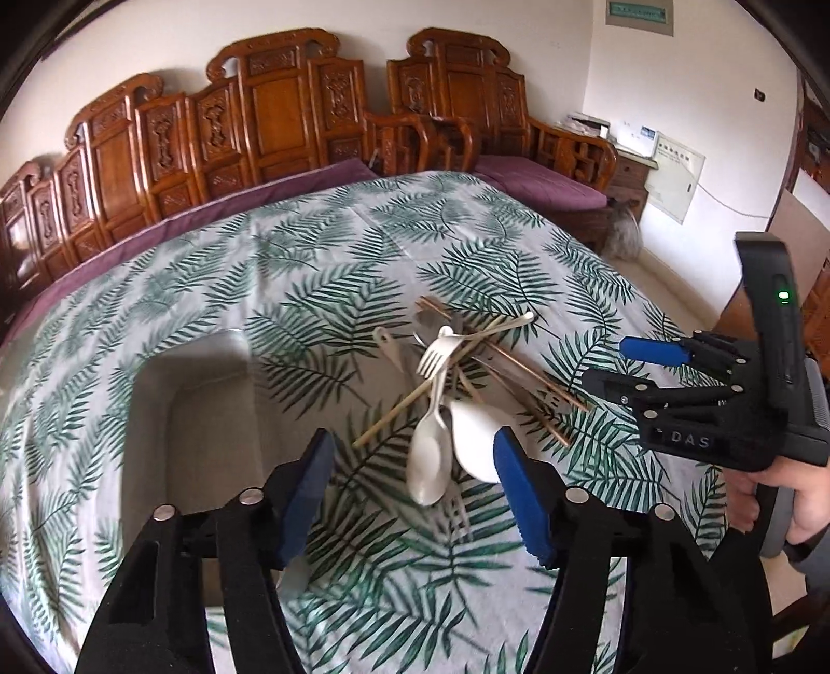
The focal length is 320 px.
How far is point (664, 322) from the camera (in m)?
0.341
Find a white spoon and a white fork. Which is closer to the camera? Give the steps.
White spoon: at (476, 424), depth ≈ 21.4 cm
White fork: at (439, 352), depth ≈ 26.3 cm
Depths: 21.4 < 26.3
Answer: white spoon
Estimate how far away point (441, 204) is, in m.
0.530
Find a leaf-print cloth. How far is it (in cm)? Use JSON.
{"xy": [306, 272], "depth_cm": 37.9}
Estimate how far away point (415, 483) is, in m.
0.204
